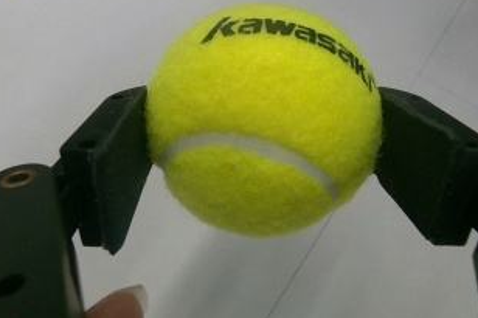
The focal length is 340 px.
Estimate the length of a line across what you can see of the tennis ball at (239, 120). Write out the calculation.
Physical span ≈ 6.8 cm
Edges: (148, 120), (381, 120)
Span in the image = 381 − 148 = 233 px
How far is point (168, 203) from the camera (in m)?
0.197
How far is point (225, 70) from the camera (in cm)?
8.4
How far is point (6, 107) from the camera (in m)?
0.220
